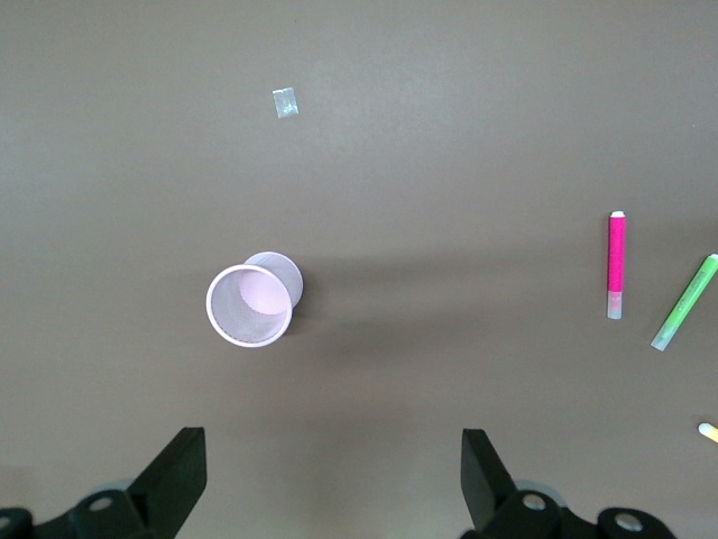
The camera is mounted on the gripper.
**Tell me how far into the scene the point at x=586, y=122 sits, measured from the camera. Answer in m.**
0.490 m

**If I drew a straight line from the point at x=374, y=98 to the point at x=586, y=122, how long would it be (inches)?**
9.5 in

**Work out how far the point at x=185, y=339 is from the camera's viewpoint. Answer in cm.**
57.5 cm

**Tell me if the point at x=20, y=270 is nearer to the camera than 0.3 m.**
no

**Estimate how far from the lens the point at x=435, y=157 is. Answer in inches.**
19.9 in

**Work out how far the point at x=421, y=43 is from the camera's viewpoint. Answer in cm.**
47.7 cm

